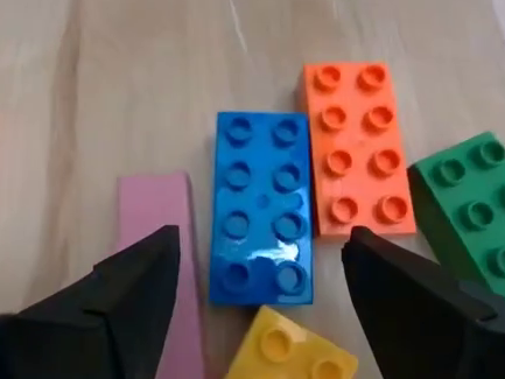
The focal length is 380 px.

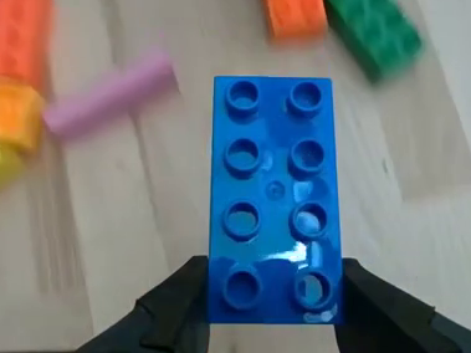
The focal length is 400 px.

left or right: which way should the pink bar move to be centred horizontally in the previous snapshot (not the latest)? right
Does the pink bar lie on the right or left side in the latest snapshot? left
